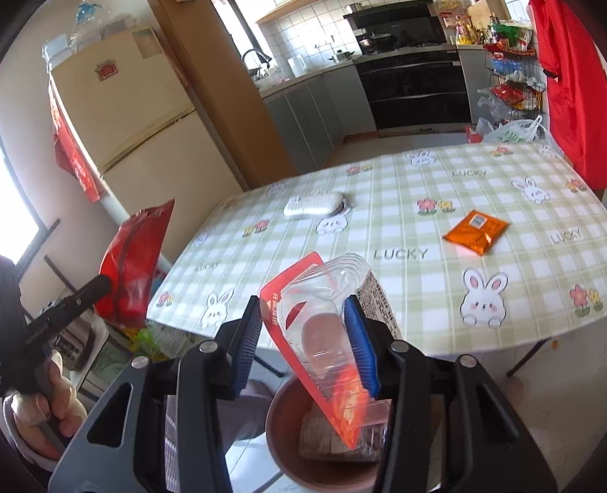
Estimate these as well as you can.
- deeper of pixel [438, 75] and pixel [298, 403]: pixel [438, 75]
- depth at pixel [370, 83]: 1.61 m
- camera-to-pixel [424, 142] distance: 1.64 m
- pixel [460, 138] distance to camera: 1.49 m
- pixel [370, 83] to pixel [424, 142] dist: 0.68 m
- farthest of pixel [232, 355] and pixel [171, 160]: pixel [171, 160]
